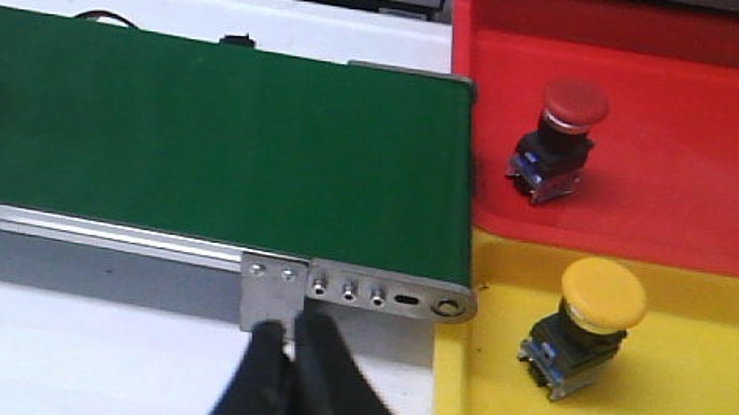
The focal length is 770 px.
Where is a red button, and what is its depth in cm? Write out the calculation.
Pixel: (575, 101)
Edges: (545, 102), (608, 102)
Size in the image = 608 - 545 = 63 px
Actual size ≈ 3.5 cm
Distance = focal length × actual size / size in the image = 770 × 3.5 / 63 = 42.8 cm
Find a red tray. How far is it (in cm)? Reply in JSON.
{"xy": [686, 187], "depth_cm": 50.6}
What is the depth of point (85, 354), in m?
0.403
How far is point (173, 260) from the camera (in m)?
0.382
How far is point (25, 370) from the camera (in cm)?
39.5
